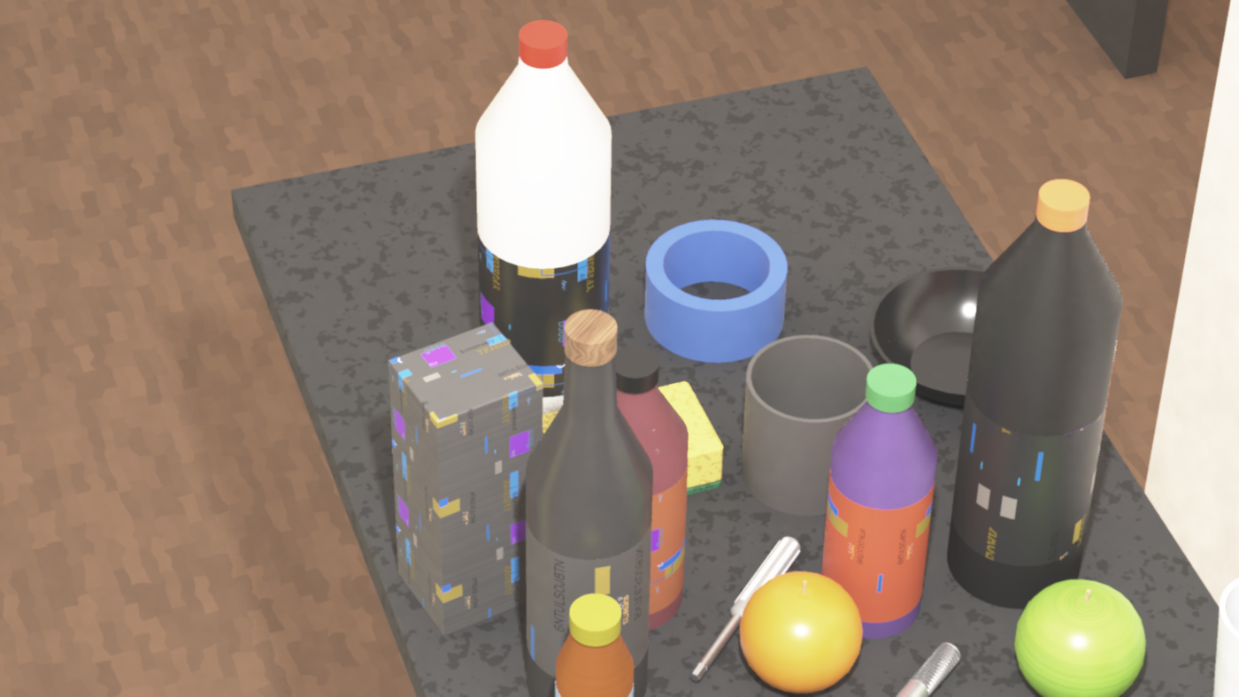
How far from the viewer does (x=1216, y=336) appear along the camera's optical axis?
2737 mm

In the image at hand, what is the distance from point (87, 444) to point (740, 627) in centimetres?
160.0

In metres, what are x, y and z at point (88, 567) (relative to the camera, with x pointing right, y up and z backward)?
(-0.556, -0.230, -3.294)

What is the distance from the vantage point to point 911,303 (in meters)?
2.23

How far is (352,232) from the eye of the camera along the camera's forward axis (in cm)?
232.0

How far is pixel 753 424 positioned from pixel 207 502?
55.02 inches

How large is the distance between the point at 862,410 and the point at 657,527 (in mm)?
149

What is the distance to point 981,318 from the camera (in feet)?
6.29

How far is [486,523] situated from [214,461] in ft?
4.88

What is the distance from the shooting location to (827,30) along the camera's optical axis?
4022 millimetres

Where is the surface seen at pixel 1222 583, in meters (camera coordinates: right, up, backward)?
(0.543, -0.212, -2.830)

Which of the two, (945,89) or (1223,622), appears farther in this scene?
(945,89)

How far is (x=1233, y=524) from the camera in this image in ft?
9.13

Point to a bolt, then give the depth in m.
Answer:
(932, 672), 1.977 m

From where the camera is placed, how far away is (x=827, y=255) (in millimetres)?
2308

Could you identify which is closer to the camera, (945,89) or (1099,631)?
(1099,631)

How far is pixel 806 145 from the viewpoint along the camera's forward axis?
240.4cm

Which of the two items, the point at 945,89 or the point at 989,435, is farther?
the point at 945,89
